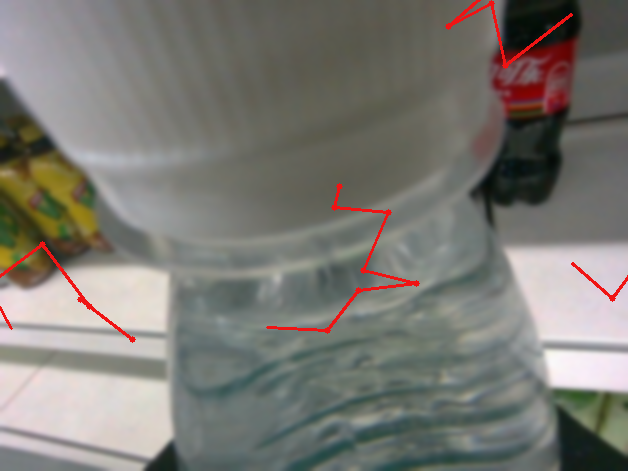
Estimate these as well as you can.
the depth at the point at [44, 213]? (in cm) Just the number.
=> 57.3
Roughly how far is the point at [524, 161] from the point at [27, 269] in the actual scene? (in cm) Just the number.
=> 67.4
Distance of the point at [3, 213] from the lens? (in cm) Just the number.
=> 54.3
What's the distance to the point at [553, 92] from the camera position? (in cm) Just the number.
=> 33.5
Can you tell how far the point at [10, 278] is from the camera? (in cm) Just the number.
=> 58.3
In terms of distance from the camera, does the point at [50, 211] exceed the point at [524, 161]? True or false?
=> True
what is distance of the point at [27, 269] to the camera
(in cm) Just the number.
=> 57.9
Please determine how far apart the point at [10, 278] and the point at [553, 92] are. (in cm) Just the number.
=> 73.2
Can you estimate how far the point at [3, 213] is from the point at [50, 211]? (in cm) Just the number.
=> 5.4
